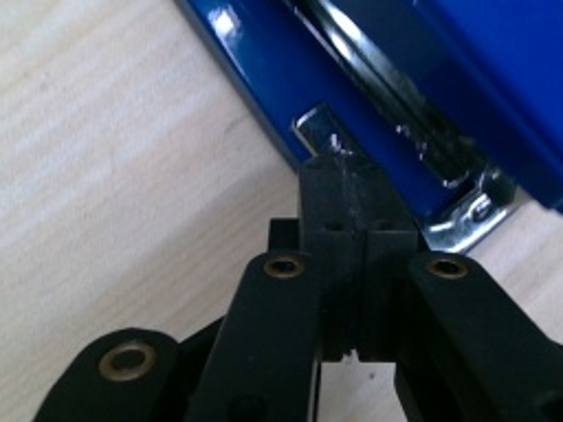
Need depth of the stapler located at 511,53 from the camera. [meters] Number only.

0.085

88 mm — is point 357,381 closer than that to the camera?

No

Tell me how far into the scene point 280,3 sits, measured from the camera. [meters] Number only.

0.114

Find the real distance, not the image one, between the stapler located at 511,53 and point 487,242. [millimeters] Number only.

53

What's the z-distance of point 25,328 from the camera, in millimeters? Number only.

111

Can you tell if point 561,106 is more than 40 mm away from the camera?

Yes

